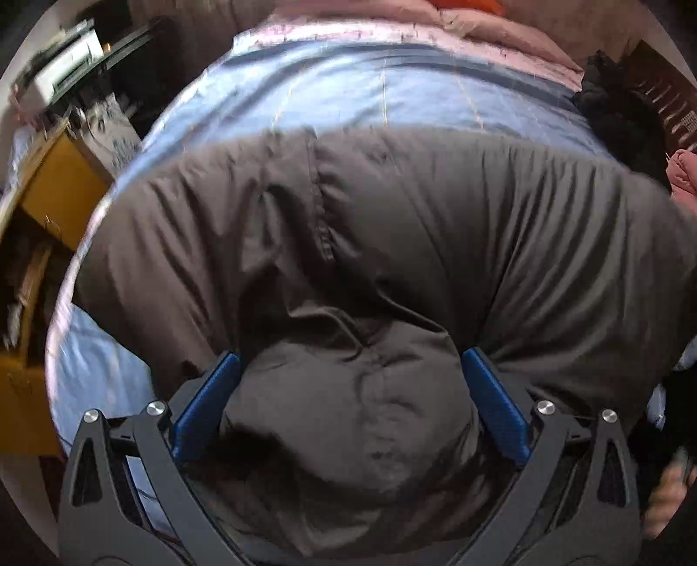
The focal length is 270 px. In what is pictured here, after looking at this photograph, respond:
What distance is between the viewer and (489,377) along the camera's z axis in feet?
0.278

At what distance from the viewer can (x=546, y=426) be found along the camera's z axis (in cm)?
5.2

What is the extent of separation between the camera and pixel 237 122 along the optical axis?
14.83 inches

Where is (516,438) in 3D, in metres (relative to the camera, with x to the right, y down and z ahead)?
(0.052, 0.050, 0.060)

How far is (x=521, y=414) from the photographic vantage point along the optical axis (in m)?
0.064

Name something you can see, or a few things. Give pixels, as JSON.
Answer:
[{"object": "dark headboard", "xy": [666, 100]}, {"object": "blue striped bed sheet", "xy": [370, 91]}, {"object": "black garment", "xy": [618, 113]}, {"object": "yellow wooden cabinet", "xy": [60, 191]}, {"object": "large brown puffy jacket", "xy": [392, 227]}]

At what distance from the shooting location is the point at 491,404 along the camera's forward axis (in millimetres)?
81

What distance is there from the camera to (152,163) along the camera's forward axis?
0.357 meters

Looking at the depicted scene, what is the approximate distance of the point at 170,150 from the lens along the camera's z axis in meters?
0.366

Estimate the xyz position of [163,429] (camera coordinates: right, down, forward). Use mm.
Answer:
(-56, 46, 57)

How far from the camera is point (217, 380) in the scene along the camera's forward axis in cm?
8.9
